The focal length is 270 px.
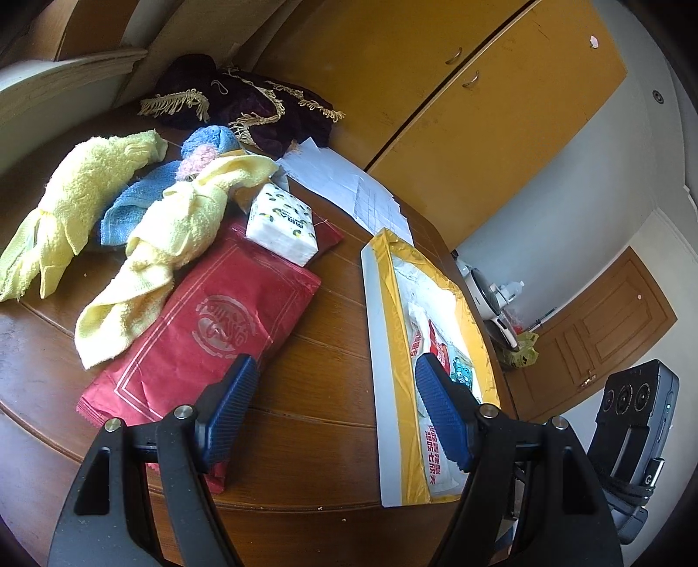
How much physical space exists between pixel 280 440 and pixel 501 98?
0.81m

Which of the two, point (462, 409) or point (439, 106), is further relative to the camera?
point (439, 106)

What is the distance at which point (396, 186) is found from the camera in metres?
0.69

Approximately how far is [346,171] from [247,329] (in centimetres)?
48.7

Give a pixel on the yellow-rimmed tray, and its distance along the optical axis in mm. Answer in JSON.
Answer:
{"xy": [375, 332], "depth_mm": 243}

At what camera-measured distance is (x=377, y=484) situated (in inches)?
6.19

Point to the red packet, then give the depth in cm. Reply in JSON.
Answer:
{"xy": [205, 332], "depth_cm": 13.1}

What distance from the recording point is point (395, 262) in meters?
0.35

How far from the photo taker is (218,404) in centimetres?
7.5

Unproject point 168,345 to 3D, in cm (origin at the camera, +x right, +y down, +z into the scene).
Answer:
(-8.5, 3.0, 11.5)

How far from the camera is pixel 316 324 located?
0.734 feet

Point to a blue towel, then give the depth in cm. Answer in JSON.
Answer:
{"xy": [131, 201], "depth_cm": 13.5}

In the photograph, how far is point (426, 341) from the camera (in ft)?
0.77

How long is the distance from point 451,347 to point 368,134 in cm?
55.1

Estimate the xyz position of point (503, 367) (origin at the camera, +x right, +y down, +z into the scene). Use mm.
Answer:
(1285, 627, 1709)

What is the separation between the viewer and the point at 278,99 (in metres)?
0.35

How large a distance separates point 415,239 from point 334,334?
1.254ft

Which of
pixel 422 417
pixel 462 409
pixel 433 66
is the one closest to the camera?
pixel 462 409

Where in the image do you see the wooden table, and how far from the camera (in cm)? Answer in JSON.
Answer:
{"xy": [323, 349], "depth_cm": 21.1}

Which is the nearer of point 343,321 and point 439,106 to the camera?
point 343,321

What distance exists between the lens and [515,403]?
218.8 centimetres

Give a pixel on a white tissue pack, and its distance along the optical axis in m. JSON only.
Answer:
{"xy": [284, 227], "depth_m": 0.188}
